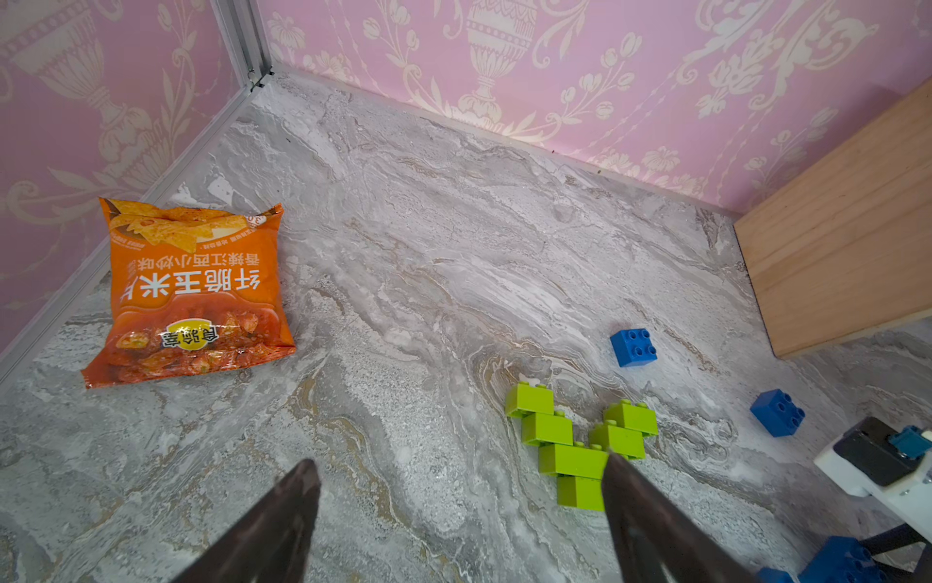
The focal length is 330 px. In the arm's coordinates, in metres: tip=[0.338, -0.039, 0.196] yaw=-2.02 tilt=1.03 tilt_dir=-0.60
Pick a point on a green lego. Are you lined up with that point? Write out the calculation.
Green lego: at (541, 428)
Where the gripper would land if lowered vertically: (406, 486)
Error right in the image ~ 0.101 m
Error up in the image ~ 0.037 m
Image right, in the arm's axes = (cos(yaw), sin(yaw)) = (cos(-2.02), sin(-2.02)) = (-0.434, -0.901)
Image up, in the arm's axes = (-sin(yaw), cos(yaw)) = (0.901, -0.434)
Move = error right * image right + error up * image up = 0.101 * (-0.434, -0.901) + 0.037 * (0.901, -0.434) = (-0.010, -0.107) m
New position = tip + move = (0.338, -0.039) + (-0.010, -0.107) = (0.328, -0.146) m
Length of the move = sqrt((-0.010)**2 + (-0.107)**2) = 0.107 m
Lined up (within 0.02 m)? 0.107 >= 0.02, so no
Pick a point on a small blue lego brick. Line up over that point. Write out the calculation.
Small blue lego brick: at (774, 409)
Where the gripper would land if lowered vertically: (406, 486)
Error right in the image ~ 0.363 m
Error up in the image ~ 0.062 m
Image right, in the arm's axes = (cos(yaw), sin(yaw)) = (cos(-2.02), sin(-2.02)) = (-0.434, -0.901)
Image up, in the arm's axes = (-sin(yaw), cos(yaw)) = (0.901, -0.434)
Move = error right * image right + error up * image up = 0.363 * (-0.434, -0.901) + 0.062 * (0.901, -0.434) = (-0.102, -0.354) m
New position = tip + move = (0.338, -0.039) + (-0.102, -0.354) = (0.236, -0.393) m
Length of the move = sqrt((-0.102)**2 + (-0.354)**2) = 0.368 m
Lined up to begin with (within 0.02 m)? 0.368 >= 0.02, so no
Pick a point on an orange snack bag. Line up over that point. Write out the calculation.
Orange snack bag: at (195, 298)
Where the gripper would land if lowered vertically: (406, 486)
Error right in the image ~ -0.166 m
Error up in the image ~ 0.111 m
Image right, in the arm's axes = (cos(yaw), sin(yaw)) = (cos(-2.02), sin(-2.02)) = (-0.434, -0.901)
Image up, in the arm's axes = (-sin(yaw), cos(yaw)) = (0.901, -0.434)
Move = error right * image right + error up * image up = -0.166 * (-0.434, -0.901) + 0.111 * (0.901, -0.434) = (0.172, 0.101) m
New position = tip + move = (0.338, -0.039) + (0.172, 0.101) = (0.510, 0.062) m
Length of the move = sqrt(0.172**2 + 0.101**2) = 0.199 m
Lined up to begin with (within 0.02 m)? 0.199 >= 0.02, so no
